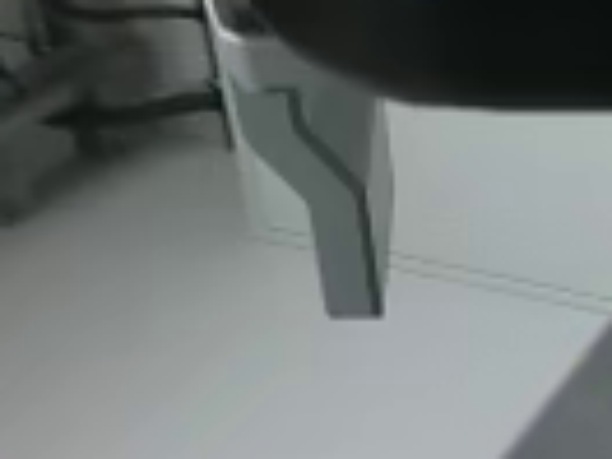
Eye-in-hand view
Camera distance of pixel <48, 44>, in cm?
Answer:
Looks like 234.0cm.
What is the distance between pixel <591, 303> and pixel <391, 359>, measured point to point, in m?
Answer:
That's roughly 0.270m.
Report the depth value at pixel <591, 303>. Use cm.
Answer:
180.5cm.
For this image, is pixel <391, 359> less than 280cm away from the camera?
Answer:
Yes.
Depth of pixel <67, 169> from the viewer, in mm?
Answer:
It's 2411mm away.
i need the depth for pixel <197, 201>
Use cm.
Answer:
223.3cm, roughly.
